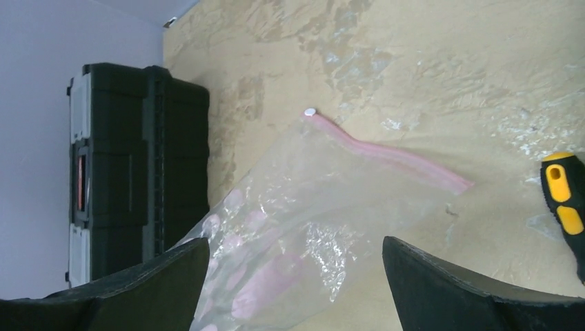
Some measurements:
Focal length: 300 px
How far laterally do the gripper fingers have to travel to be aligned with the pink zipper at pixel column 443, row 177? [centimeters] It's 15.5 centimeters right.
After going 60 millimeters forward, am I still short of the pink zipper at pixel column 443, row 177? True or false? true
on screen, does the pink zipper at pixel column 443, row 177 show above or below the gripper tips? In the photo, the pink zipper at pixel column 443, row 177 is above the gripper tips.
